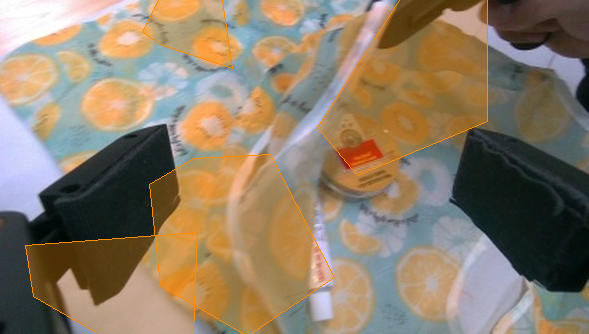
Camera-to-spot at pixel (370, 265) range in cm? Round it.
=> 22
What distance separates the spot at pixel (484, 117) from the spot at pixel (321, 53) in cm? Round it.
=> 21
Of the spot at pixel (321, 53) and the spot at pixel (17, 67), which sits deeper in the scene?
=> spot at pixel (17, 67)
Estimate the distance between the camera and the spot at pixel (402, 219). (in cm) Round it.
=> 24
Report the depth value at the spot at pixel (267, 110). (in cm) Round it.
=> 24
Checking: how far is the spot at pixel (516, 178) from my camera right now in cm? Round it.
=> 7
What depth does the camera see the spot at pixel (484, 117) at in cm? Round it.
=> 29
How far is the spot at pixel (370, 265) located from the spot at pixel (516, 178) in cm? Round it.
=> 16
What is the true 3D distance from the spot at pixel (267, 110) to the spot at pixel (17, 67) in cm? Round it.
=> 20
